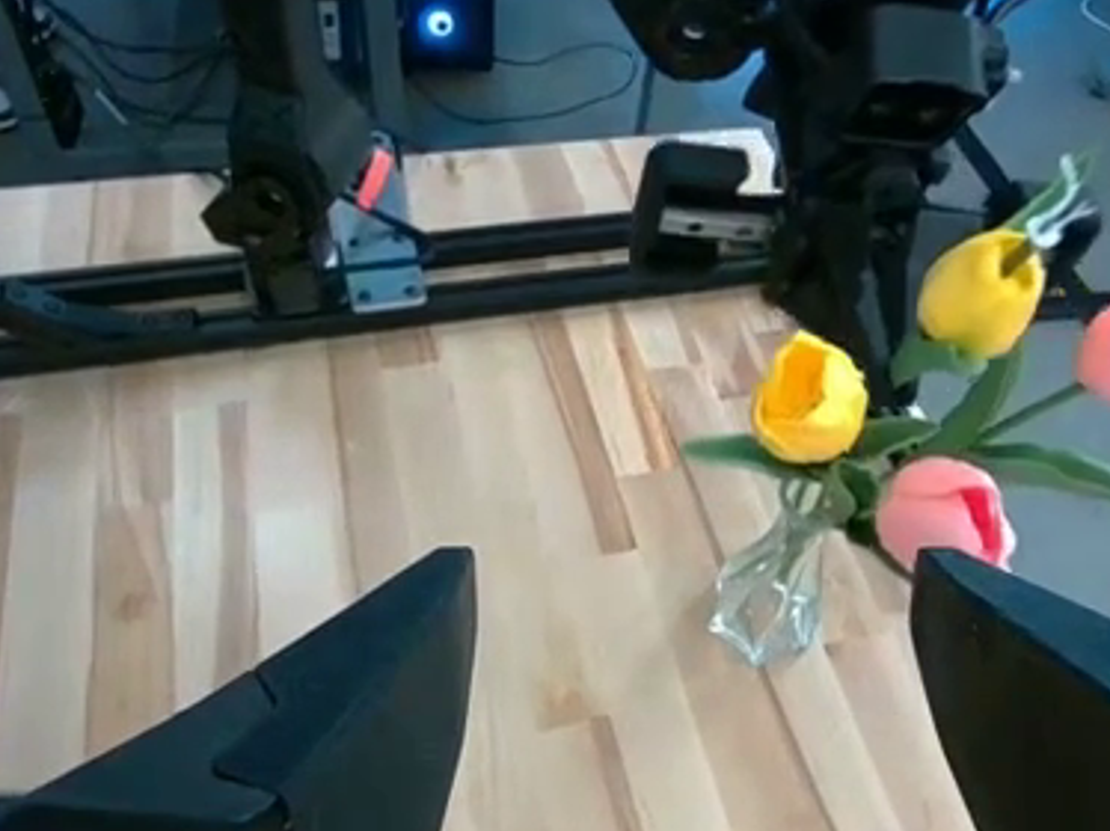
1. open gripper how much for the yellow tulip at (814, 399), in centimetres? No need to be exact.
Roughly 3 centimetres.
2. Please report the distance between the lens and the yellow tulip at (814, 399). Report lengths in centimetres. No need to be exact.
Depth: 28 centimetres.
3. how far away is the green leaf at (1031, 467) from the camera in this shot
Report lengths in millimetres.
347 millimetres.
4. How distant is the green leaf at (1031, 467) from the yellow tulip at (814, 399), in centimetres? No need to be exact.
11 centimetres
